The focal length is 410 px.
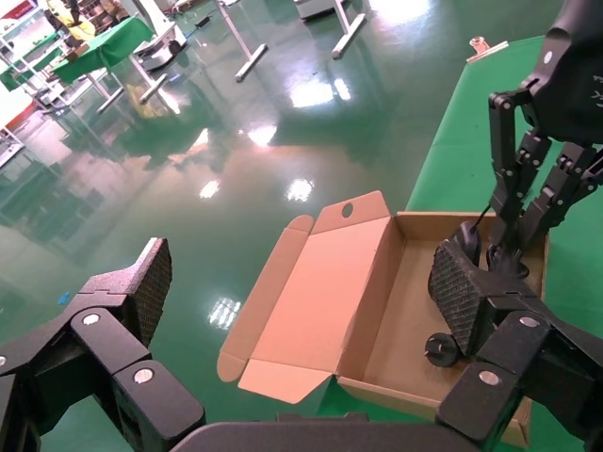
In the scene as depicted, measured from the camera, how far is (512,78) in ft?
2.38

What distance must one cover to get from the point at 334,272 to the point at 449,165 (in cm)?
25.7

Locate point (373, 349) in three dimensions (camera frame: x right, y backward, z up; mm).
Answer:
(86, -496, -149)

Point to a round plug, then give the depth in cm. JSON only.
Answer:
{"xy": [440, 346], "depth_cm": 44.4}

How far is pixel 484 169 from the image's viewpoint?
615 millimetres

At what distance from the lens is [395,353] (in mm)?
479

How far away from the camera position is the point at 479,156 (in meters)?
0.64

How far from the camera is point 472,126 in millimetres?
687

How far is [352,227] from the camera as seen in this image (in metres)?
0.60

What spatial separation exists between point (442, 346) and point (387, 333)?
73 mm

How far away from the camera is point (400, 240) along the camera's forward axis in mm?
569

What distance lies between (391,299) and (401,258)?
6.4 centimetres

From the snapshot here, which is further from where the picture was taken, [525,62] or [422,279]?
[525,62]

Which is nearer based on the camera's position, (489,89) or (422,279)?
(422,279)

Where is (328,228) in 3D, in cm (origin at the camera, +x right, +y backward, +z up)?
(4.1, -63.8, -0.4)

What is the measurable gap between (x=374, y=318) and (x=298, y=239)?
21.7cm

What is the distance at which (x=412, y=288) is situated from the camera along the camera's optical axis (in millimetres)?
523
